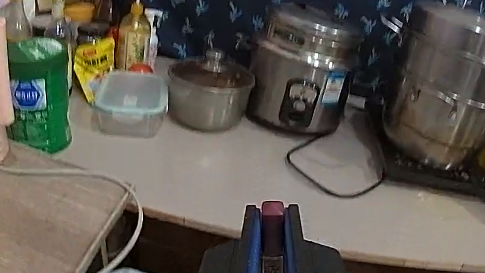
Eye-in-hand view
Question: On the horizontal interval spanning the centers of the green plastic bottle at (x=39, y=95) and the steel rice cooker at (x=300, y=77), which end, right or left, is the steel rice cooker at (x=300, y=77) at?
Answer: right

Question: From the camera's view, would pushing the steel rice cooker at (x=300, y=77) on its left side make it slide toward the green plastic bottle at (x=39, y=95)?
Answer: no

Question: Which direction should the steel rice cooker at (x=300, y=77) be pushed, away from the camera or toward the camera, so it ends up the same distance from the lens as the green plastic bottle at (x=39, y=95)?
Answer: toward the camera

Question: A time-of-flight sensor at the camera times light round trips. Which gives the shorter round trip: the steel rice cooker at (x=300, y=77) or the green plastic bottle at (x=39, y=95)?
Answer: the green plastic bottle

